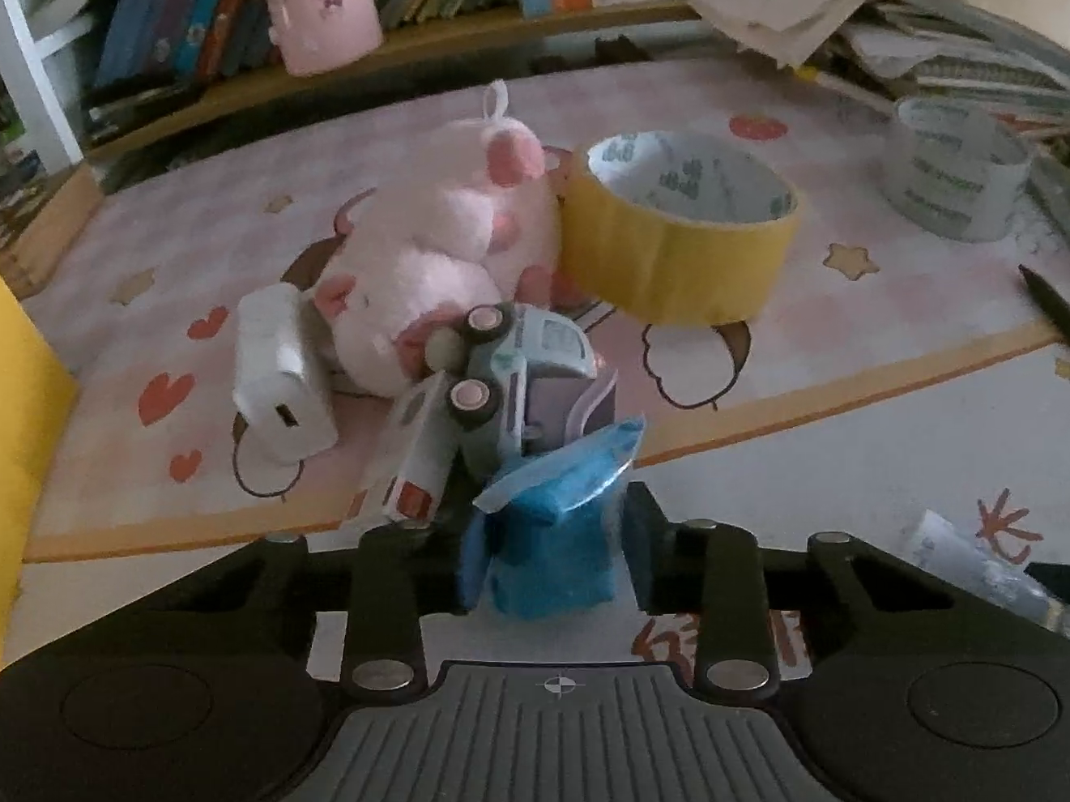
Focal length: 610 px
(1) In terms of the image's left and right, which way does the yellow tape roll go to reach the pink plush toy? Return JSON.
Solution: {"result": "left"}
(2) Estimate the width of the yellow tape roll: is it below 4 cm? Return JSON.
Solution: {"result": false}
